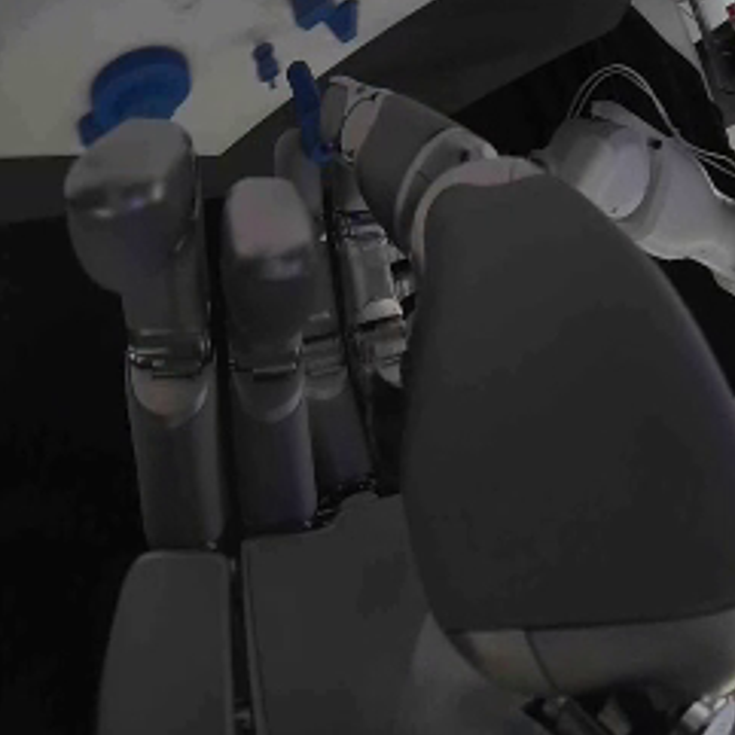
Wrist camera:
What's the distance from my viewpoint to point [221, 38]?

200 millimetres.

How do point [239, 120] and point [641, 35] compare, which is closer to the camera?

Point [239, 120].

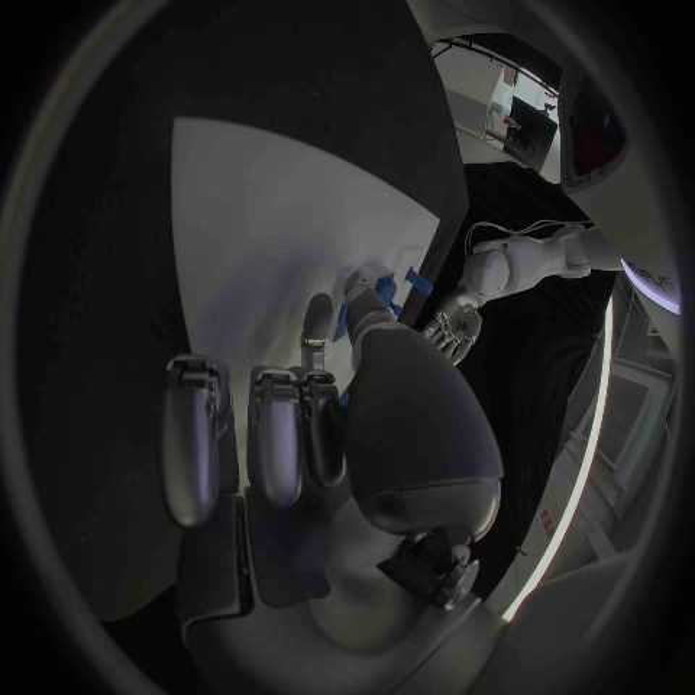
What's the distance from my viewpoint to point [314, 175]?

87 millimetres.

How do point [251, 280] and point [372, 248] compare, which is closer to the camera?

Point [251, 280].

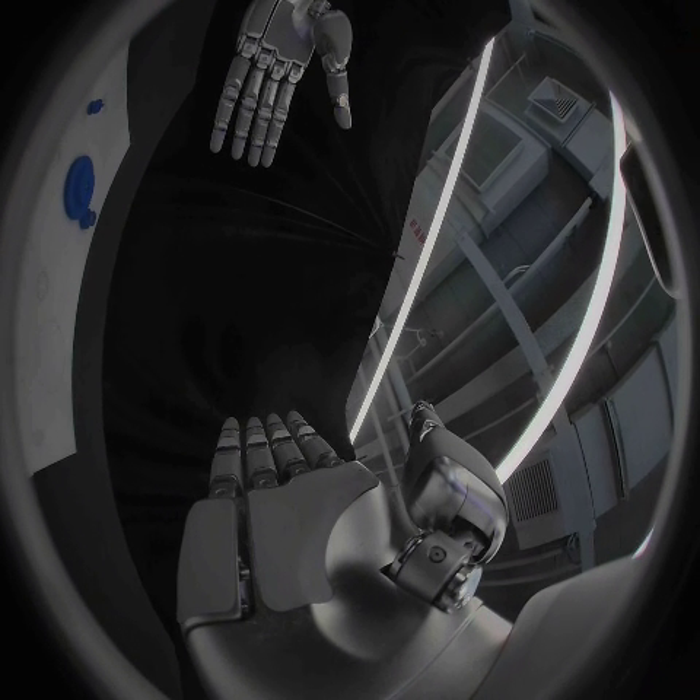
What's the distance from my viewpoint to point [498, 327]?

1997 millimetres.

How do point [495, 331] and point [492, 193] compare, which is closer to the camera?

Point [492, 193].

